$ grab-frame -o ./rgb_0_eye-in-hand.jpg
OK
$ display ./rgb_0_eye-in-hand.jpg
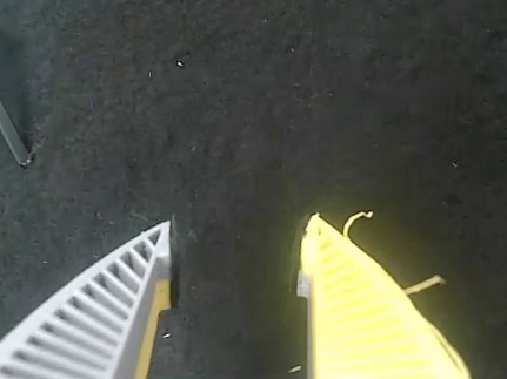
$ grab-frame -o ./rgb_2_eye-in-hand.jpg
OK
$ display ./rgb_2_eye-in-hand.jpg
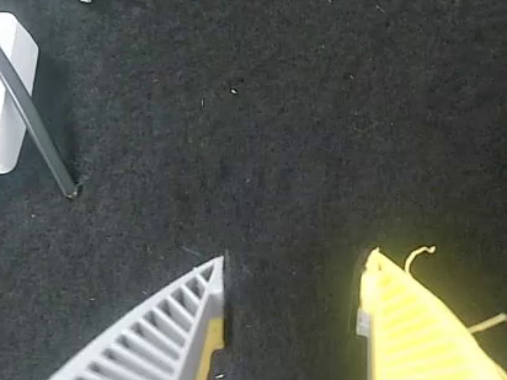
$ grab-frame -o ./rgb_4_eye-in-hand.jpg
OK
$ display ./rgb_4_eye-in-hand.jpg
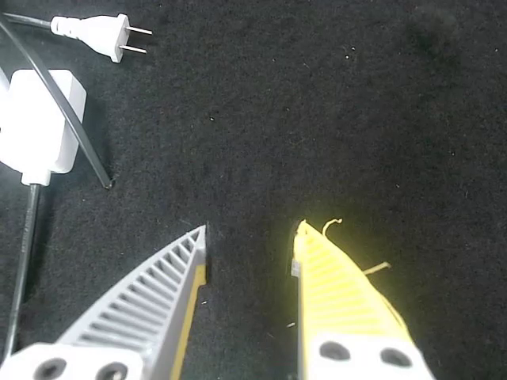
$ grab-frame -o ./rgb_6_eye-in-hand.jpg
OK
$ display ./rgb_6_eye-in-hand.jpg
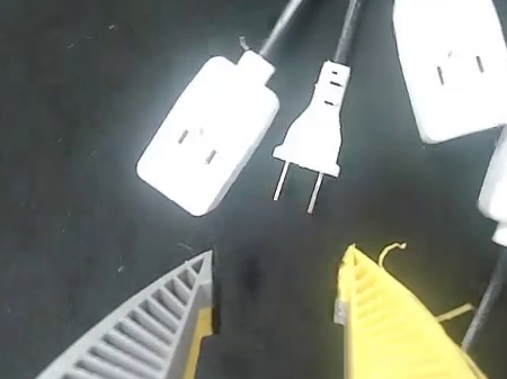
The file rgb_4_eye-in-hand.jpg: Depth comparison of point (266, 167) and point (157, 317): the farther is point (266, 167).
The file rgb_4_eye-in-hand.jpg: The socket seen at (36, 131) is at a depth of 16.4 cm.
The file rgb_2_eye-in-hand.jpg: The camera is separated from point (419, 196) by 17.7 cm.
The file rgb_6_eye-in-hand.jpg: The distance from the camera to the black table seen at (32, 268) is 20.3 cm.
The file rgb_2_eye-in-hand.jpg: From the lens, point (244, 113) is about 18.8 cm away.
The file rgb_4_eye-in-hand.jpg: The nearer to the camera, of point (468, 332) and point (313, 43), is point (468, 332).
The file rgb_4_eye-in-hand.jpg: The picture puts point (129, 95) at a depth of 19.3 cm.
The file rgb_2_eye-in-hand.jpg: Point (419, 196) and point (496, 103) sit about 4.4 cm from each other.
